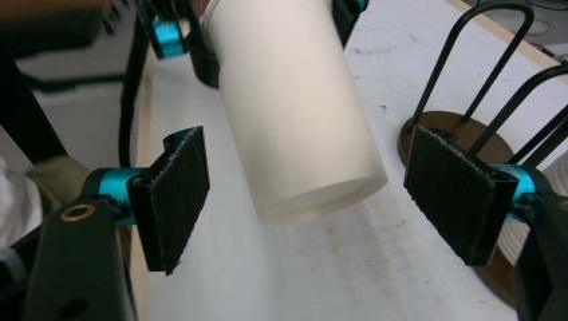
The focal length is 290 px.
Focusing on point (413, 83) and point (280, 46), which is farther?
point (413, 83)

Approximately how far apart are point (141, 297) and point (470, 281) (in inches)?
9.30

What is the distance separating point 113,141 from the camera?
3.585ft

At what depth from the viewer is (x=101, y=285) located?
4.8 centimetres

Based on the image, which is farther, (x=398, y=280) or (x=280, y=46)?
(x=398, y=280)

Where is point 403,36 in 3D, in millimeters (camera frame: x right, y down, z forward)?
(181, -186, 437)

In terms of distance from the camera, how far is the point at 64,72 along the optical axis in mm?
1322

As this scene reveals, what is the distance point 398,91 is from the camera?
1.156 feet

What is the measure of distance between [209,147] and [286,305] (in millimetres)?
165

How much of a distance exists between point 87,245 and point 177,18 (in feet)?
0.38

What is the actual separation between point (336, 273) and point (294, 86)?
0.15 m

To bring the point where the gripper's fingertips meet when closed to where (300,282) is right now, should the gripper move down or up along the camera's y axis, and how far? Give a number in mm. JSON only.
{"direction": "down", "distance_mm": 82}

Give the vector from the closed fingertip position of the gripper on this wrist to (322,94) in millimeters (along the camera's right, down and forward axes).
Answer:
(6, -32, 2)

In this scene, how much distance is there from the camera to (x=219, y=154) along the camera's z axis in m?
0.29

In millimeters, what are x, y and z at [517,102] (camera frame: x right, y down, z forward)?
(146, -36, 180)

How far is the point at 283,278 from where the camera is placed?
212mm

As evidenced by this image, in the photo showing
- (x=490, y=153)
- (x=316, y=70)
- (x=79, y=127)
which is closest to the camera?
(x=316, y=70)

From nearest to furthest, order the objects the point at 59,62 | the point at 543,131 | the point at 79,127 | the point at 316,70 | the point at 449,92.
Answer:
the point at 316,70 → the point at 543,131 → the point at 449,92 → the point at 79,127 → the point at 59,62

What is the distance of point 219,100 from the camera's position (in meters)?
0.34

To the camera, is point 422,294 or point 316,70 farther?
point 422,294

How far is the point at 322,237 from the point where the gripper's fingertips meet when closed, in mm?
134

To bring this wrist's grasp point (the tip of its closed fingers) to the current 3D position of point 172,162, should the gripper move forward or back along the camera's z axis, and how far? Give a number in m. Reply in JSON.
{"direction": "back", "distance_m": 0.032}

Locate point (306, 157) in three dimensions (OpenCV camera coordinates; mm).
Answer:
(8, -1, 108)

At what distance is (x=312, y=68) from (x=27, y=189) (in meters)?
0.34

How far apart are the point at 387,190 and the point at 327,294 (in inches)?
4.26

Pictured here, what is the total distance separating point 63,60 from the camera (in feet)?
4.55

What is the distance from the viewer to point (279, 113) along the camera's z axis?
11.3 centimetres
